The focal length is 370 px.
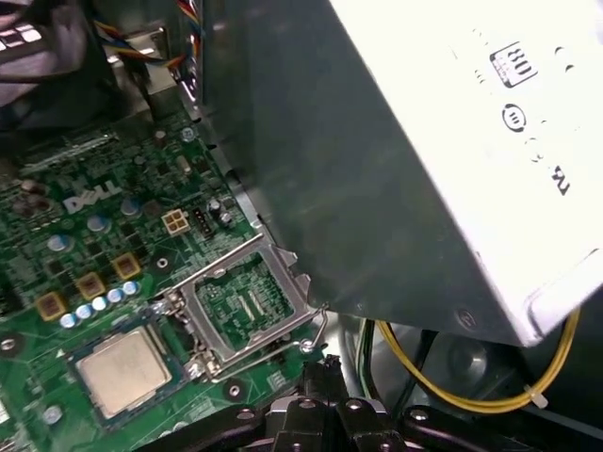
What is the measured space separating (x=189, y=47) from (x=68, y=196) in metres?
0.097

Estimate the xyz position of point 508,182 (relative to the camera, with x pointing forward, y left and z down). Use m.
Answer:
(0.078, -0.043, -0.010)

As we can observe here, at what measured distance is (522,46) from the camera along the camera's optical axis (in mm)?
85

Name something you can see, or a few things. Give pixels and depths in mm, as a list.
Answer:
- cpu (119, 371): 175 mm
- motherboard (85, 245): 184 mm
- big grey power supply (424, 141): 74 mm

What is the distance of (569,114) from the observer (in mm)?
85

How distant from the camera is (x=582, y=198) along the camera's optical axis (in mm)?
82

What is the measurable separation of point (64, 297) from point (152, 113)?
100mm

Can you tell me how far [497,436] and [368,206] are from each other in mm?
67

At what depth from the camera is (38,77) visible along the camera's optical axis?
0.124 meters

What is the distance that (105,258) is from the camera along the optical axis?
186 mm

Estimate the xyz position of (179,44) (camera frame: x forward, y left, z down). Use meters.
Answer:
(0.177, 0.059, -0.089)

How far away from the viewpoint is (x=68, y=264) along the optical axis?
18.1 centimetres

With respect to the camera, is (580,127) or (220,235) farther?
(220,235)

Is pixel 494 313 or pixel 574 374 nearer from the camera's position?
pixel 494 313

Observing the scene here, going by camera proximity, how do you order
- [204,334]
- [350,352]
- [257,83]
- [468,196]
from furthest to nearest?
[350,352] > [204,334] > [257,83] > [468,196]

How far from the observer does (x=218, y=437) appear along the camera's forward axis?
9.2 centimetres

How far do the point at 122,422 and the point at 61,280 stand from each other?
0.074 meters

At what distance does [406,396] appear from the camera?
0.223 meters
